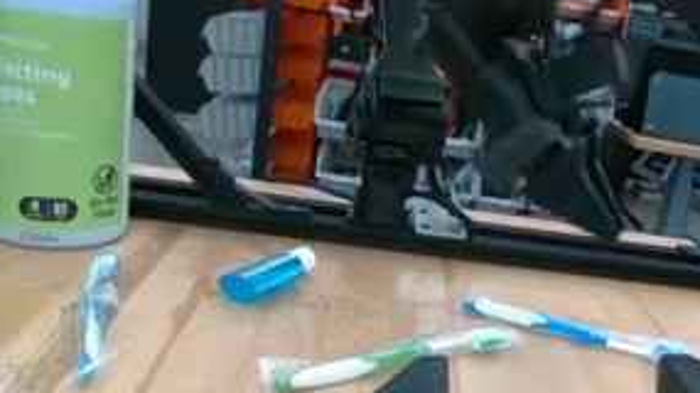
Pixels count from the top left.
Q: Give me the direct distance from the spot at pixel 566,74 to the spot at pixel 18,345.
[A] 6 cm [B] 39 cm [C] 21 cm [D] 11 cm
A: [B]
Q: In this image, is the spot at pixel 566,74 over 30 cm away from the camera?
[A] Yes [B] No
A: [A]
Q: Find the depth of the spot at pixel 617,143.
[A] 135 cm [B] 79 cm [C] 47 cm [D] 231 cm
A: [D]
Q: From the camera, how far is the spot at pixel 18,345?
[A] 51 cm [B] 107 cm [C] 472 cm [D] 224 cm
A: [A]
Q: I want the one farther from the camera, the spot at pixel 256,6 or the spot at pixel 404,28.
[A] the spot at pixel 256,6 [B] the spot at pixel 404,28
A: [A]
Q: In this image, which is closer: the spot at pixel 305,254 or the spot at pixel 502,97?
[A] the spot at pixel 305,254 [B] the spot at pixel 502,97
A: [B]
